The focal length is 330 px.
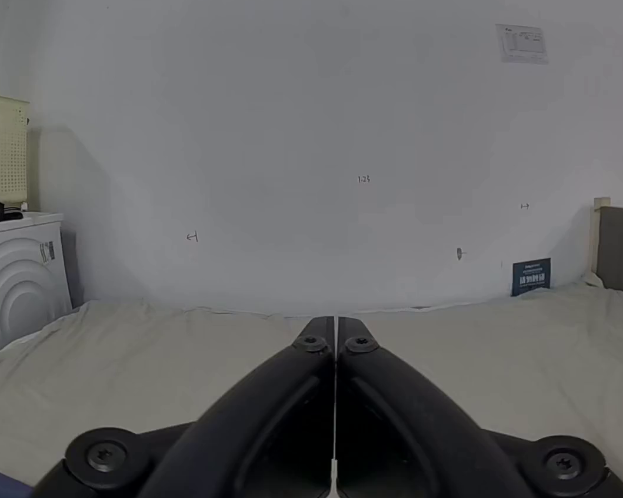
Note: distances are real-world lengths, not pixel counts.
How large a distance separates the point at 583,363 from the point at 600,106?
108.1cm

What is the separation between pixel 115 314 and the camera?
1.067m

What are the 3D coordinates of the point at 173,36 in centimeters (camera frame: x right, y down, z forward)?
(-57.7, -81.2, 107.8)

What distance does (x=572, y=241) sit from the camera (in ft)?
3.556

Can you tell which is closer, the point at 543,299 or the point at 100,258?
the point at 543,299

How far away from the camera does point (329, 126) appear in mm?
1096

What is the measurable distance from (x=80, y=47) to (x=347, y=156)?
53.40 inches

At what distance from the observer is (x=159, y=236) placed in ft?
4.109

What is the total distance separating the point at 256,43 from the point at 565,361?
1.385 meters

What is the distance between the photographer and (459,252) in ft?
3.742

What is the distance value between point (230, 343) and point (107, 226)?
0.797 meters

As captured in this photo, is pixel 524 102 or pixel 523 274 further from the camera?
pixel 523 274

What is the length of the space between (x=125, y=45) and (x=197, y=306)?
112.0 cm

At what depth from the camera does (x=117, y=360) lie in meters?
0.790

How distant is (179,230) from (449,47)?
1.232 meters

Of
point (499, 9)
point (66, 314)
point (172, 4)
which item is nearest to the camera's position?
point (499, 9)

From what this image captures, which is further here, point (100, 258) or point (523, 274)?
point (100, 258)

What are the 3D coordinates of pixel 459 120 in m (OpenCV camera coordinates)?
(0.525, -0.441, 1.042)

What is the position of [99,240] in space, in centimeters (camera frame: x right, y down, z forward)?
(-92.5, 1.0, 129.9)

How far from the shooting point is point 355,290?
1.204 meters

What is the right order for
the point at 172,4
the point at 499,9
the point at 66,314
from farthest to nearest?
1. the point at 66,314
2. the point at 172,4
3. the point at 499,9

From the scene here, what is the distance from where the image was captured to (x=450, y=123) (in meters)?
1.048

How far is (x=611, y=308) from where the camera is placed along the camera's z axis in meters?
0.768
